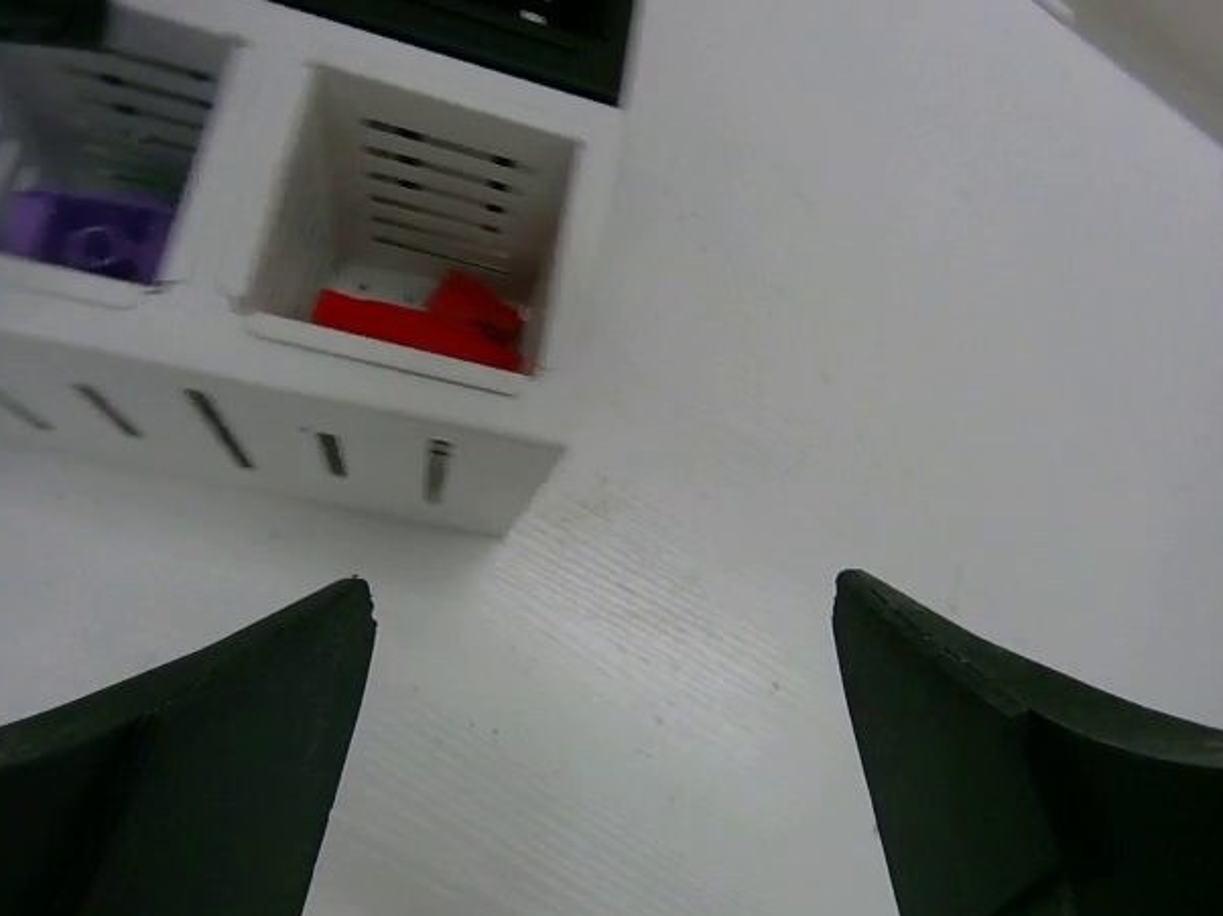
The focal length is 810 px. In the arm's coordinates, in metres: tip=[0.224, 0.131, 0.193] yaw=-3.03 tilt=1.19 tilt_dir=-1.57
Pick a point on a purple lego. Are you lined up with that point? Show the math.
Purple lego: at (108, 234)
Spot straight below the gripper: (499, 669)
Error right in the picture ≈ -0.134 m
Error up in the picture ≈ 0.125 m
Picture right, in the arm's axes = (cos(yaw), sin(yaw)) = (cos(-3.03), sin(-3.03)) = (-0.994, -0.111)
Picture up, in the arm's axes = (-sin(yaw), cos(yaw)) = (0.111, -0.994)
Move = error right × picture right + error up × picture up = -0.134 × (-0.994, -0.111) + 0.125 × (0.111, -0.994) = (0.147, -0.109) m
Target = tip + move = (0.224, 0.131) + (0.147, -0.109) = (0.371, 0.022) m
Distance to move = √(0.147² + (-0.109)²) = 0.183 m
Lined up (within 0.02 m)? 0.183 ≥ 0.02, so no
